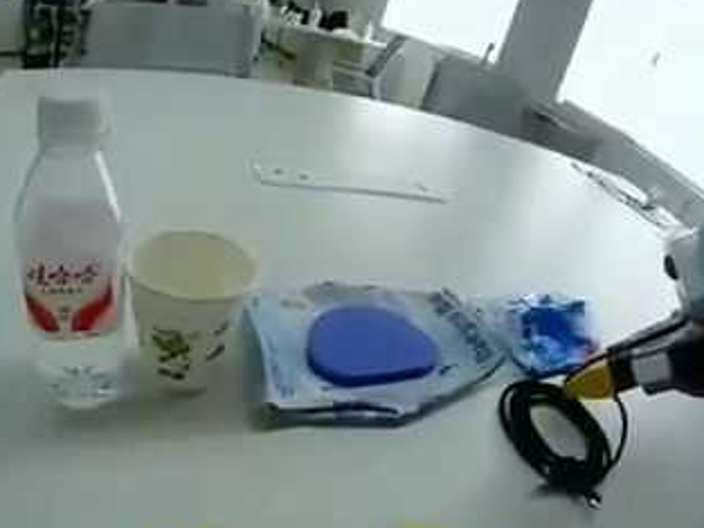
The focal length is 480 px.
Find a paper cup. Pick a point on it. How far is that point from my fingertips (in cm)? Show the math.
Where the fingertips would meet: at (301, 509), depth ≈ 12.4 cm
Paper cup: at (190, 279), depth ≈ 28.4 cm
Forward = object depth - fingertip depth = 28.4 - 12.4 = 16.0 cm
Right of the fingertips ≈ -7.2 cm
Down from the fingertips ≈ -7.9 cm
Total distance = √(forward² + right² + down²) = √(16.0² + (-7.2)² + (-7.9)²) = 19.2 cm
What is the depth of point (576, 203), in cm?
97.0
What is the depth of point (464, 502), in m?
0.27
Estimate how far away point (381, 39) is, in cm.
404.1
